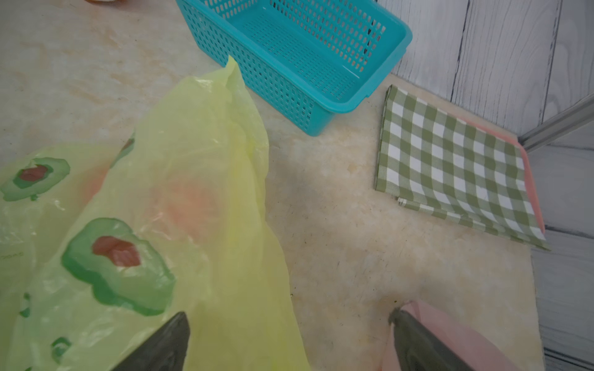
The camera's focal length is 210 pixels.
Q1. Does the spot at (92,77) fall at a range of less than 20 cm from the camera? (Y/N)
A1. N

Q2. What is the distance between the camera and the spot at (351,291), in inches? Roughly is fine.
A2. It's about 11 in away.

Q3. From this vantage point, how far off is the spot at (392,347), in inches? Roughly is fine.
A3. I'd say 10 in.

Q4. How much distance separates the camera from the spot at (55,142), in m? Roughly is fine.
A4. Estimated at 0.28 m.

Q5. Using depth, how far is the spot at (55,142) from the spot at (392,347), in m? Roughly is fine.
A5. About 0.51 m apart.

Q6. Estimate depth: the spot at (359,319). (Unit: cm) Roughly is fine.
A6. 27 cm or so.

